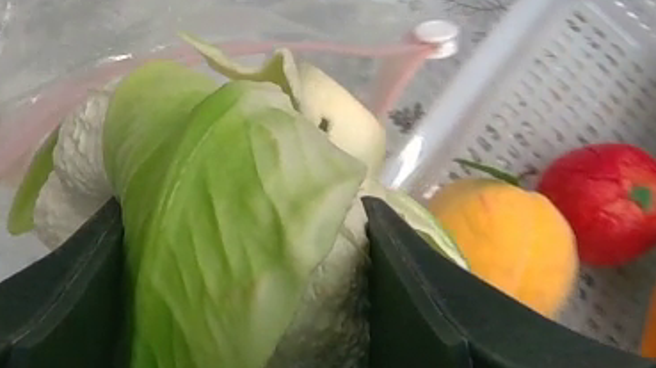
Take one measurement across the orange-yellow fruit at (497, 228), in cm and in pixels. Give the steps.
Real size ≈ 7.1 cm
Endpoints: (438, 193), (577, 276)
Apparent size = √((577 − 438)² + (276 − 193)²) = 162 px
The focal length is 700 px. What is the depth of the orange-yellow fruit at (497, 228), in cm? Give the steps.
Depth = focal length × real size / apparent size = 700 × 7.1 / 162 = 30.7 cm
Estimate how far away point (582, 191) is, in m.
0.346
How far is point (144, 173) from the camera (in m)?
0.126
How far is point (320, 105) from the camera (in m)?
0.152
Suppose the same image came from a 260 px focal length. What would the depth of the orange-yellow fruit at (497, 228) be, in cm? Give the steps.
Depth = focal length × real size / apparent size = 260 × 7.1 / 162 = 11.4 cm
